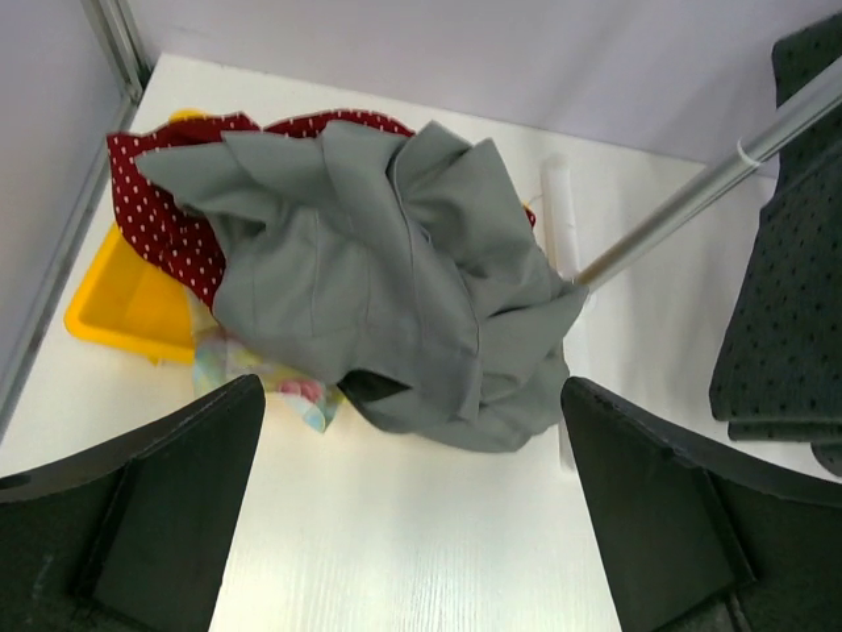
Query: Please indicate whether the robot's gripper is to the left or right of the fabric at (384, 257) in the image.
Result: right
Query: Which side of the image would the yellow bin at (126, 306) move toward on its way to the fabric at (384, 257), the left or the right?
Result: right
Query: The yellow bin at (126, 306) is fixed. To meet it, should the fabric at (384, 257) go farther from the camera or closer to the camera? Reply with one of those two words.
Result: farther
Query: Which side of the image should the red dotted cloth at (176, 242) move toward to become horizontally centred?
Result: right
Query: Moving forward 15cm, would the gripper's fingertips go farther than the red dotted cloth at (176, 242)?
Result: no
